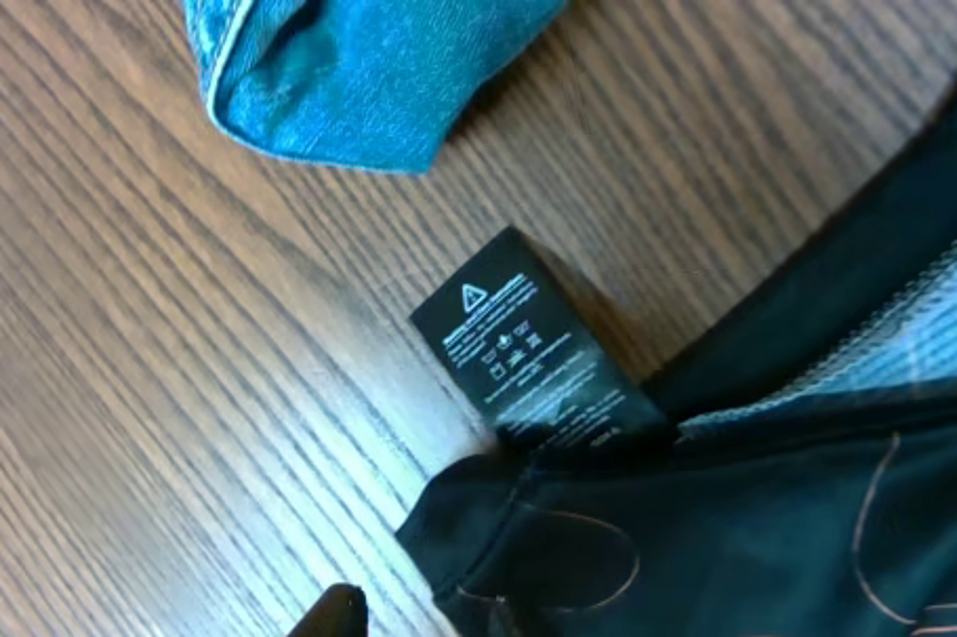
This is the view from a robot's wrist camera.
The black tag or the light-blue garment at pixel (x=341, y=80): which one is farther away from the camera?
Answer:
the black tag
How much is the width of the black tag? No need to be exact.
Answer:
28mm
Length of the black tag (longest side)? No need to be exact.
Answer:
46mm
Tell me how far into the scene the black garment at pixel (x=810, y=574) sits, measured from the camera. No need to be exact.
Answer:
126mm
